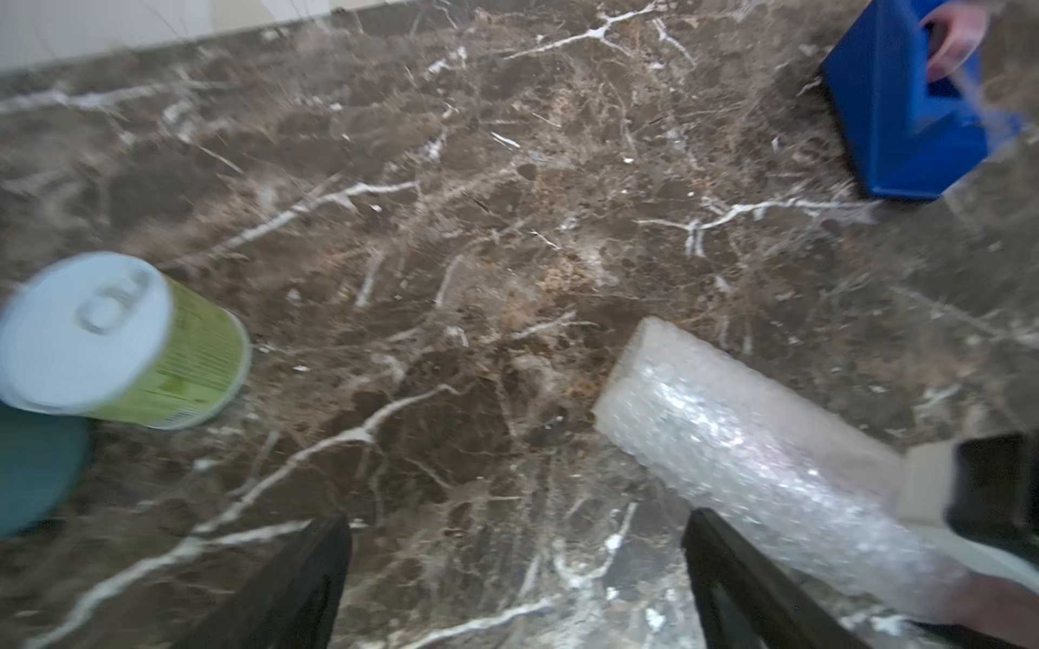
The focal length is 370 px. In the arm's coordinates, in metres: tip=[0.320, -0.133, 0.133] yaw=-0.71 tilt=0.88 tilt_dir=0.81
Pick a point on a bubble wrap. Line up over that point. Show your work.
Bubble wrap: at (752, 451)
Going straight down, the gripper lands at: (503, 509)
Gap right in the image ~ 0.118 m
Gap up in the image ~ 0.025 m
Image right, in the arm's axes = (cos(yaw), sin(yaw)) = (cos(-0.71), sin(-0.71)) = (0.758, -0.652)
Image up, in the arm's axes = (-sin(yaw), cos(yaw)) = (0.652, 0.758)
Move = gap right * image right + gap up * image up = 0.118 * (0.758, -0.652) + 0.025 * (0.652, 0.758) = (0.106, -0.058) m
Target = tip + move = (0.320, -0.133) + (0.106, -0.058) = (0.426, -0.191) m
Distance to move = sqrt(0.106**2 + (-0.058)**2) = 0.121 m
Lined up before the move (within 0.02 m)? 0.121 >= 0.02, so no
